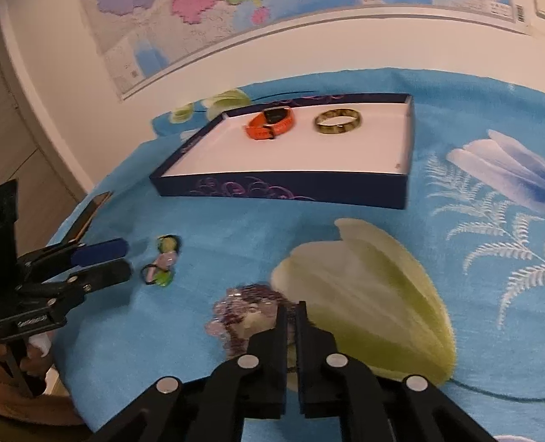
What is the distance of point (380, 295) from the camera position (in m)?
0.134

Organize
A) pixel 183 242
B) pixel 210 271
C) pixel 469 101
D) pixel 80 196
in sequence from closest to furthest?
1. pixel 210 271
2. pixel 183 242
3. pixel 469 101
4. pixel 80 196

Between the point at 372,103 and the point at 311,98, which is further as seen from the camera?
the point at 311,98

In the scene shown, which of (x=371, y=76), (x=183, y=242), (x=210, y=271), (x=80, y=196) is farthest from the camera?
(x=80, y=196)

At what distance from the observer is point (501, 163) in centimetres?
17.1

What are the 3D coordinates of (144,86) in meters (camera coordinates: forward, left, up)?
(0.555, 0.339, 0.364)

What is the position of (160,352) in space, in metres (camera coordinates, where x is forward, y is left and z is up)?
(0.153, 0.082, -0.090)

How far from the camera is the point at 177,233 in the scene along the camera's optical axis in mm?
246

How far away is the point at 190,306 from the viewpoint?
175mm

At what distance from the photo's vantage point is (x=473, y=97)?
10.25 inches

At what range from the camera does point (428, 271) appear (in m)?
0.133

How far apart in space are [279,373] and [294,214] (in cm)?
14.9

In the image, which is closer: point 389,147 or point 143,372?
point 143,372

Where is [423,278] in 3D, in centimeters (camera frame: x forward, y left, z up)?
(13.1, -9.0, -3.3)

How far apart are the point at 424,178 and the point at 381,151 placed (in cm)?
6.0

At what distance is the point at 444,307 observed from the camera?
0.372 ft

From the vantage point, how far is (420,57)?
28.7 cm

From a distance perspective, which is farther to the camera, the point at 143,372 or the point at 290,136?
the point at 290,136

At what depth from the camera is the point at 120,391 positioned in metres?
0.135

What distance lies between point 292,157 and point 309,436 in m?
0.253

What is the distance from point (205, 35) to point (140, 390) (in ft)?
1.831

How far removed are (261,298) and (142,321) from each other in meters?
0.109

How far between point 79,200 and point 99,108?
0.680m
